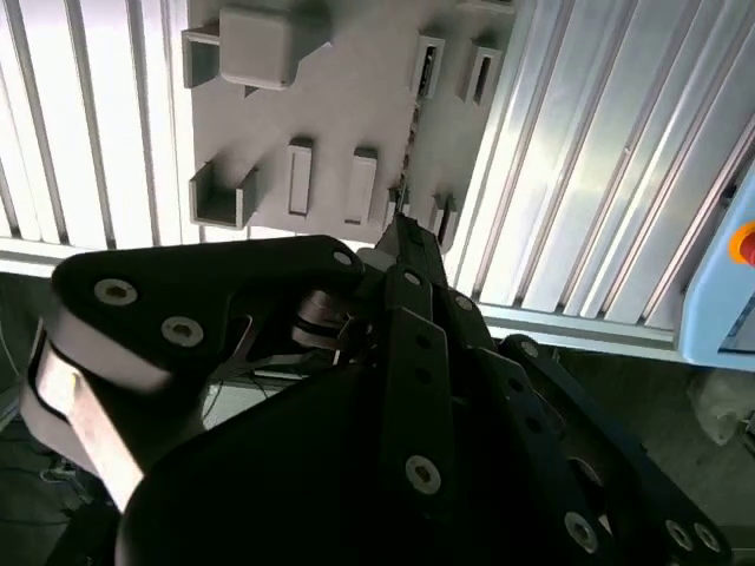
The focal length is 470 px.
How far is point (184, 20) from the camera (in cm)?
30.4
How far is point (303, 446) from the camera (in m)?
0.070
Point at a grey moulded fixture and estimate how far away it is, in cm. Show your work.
Pixel: (221, 206)
Opposite edges: (190, 191), (254, 199)
Size in the image = sqrt((254 - 190)**2 + (199 - 191)**2) = 64 px
True size ~ 4.4 cm
Depth = focal length * true size / size in the image = 470 * 4.4 / 64 = 32.3 cm
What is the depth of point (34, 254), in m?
0.403
